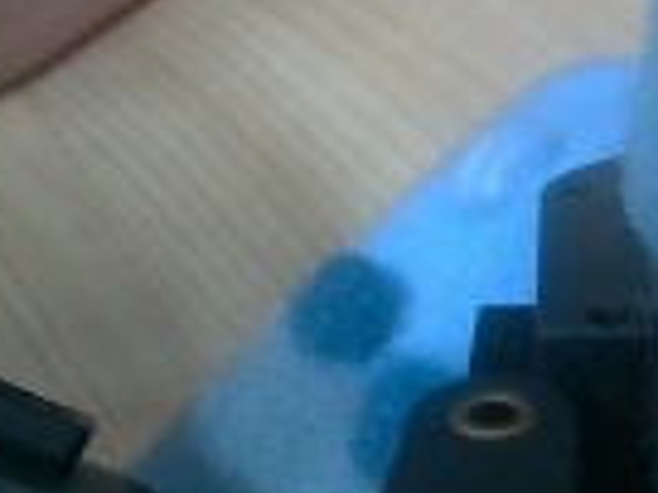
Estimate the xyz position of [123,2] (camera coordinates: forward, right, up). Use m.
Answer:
(0.303, -0.054, 0.067)

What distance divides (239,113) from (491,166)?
16.9 cm

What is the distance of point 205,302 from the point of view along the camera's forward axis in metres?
0.241

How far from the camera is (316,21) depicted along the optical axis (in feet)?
0.914

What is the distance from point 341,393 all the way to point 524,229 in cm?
2.3

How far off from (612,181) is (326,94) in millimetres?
172

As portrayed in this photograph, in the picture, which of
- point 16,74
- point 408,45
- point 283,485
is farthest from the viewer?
point 16,74

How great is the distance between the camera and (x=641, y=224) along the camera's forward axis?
88 millimetres

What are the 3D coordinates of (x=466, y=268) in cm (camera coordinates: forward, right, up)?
(9.9, 1.3, -0.2)

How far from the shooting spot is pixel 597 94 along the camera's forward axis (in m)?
0.113

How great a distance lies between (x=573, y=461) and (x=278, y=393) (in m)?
0.038

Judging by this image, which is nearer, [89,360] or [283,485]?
[283,485]

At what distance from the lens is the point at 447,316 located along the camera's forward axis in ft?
0.320

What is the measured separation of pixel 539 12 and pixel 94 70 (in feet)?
0.402

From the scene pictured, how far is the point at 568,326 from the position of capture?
7.5 cm

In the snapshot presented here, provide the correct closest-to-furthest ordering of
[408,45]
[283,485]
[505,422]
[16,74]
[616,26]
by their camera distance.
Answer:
1. [505,422]
2. [283,485]
3. [616,26]
4. [408,45]
5. [16,74]

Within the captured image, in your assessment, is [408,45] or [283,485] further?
[408,45]

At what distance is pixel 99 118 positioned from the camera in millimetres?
289

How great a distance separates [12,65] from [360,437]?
231mm

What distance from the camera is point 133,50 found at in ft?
0.980

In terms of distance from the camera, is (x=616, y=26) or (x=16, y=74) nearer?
(x=616, y=26)

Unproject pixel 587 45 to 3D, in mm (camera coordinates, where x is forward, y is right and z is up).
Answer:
(239, 60, 47)

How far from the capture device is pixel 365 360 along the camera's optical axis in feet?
0.321
